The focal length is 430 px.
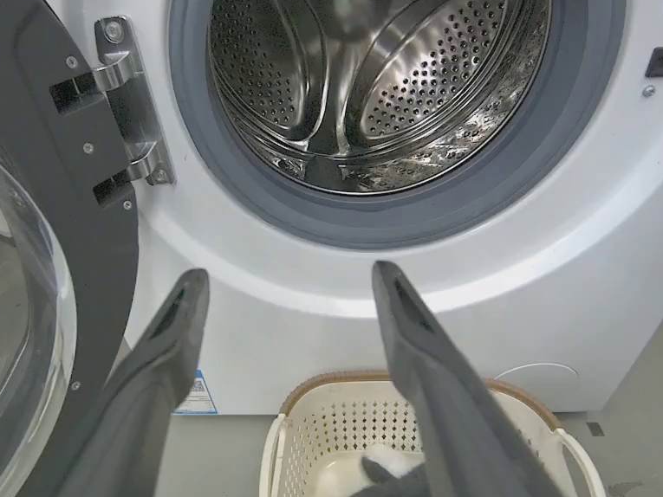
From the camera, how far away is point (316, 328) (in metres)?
0.48

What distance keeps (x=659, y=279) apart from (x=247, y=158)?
0.42 m

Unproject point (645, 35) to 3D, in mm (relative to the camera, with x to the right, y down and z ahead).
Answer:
(229, -157, 321)

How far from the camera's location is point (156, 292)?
438 mm

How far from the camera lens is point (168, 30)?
1.008 ft

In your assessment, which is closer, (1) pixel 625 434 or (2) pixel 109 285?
(2) pixel 109 285

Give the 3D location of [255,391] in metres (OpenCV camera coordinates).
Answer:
(-0.105, 0.195, 0.565)

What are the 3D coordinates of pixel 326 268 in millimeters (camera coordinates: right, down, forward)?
(-8, 22, 456)

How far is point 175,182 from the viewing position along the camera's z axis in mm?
386

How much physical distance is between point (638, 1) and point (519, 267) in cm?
24.1

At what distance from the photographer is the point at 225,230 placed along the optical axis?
423 millimetres

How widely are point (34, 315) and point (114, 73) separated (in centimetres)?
18.6

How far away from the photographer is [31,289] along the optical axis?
266 mm

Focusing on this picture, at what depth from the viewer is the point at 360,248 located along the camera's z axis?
0.44m

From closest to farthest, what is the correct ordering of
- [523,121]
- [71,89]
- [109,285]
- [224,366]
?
[71,89] < [109,285] < [523,121] < [224,366]

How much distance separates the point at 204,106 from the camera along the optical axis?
0.34 metres

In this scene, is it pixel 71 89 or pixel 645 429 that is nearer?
pixel 71 89

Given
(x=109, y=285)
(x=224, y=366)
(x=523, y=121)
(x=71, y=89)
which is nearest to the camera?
(x=71, y=89)

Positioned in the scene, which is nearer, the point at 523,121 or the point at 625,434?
the point at 523,121

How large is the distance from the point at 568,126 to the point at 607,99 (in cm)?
3.4

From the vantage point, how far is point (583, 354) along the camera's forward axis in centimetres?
51.8

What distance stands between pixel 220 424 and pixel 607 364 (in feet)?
1.71

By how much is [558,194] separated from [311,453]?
0.42 m
